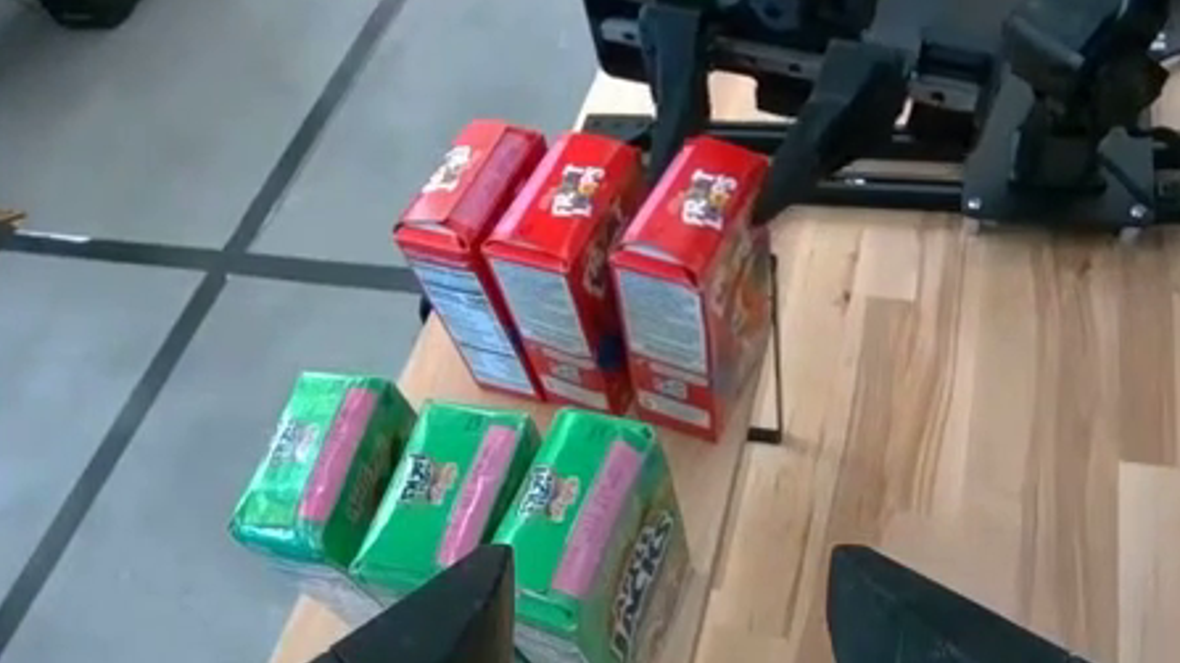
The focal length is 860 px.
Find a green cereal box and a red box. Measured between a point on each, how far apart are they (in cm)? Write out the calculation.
Green cereal box: at (590, 526), depth ~ 27.2 cm
Red box: at (550, 244), depth ~ 34.3 cm
Difference across the image ~ 10.7 cm
Depth difference = 34.3 - 27.2 = 7.1 cm
Distance = sqrt(difference across the image**2 + depth difference**2) = sqrt(10.7**2 + 7.1**2) = 12.8 cm
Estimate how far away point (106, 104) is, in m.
2.645
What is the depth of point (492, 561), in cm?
9.8
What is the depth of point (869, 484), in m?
0.554
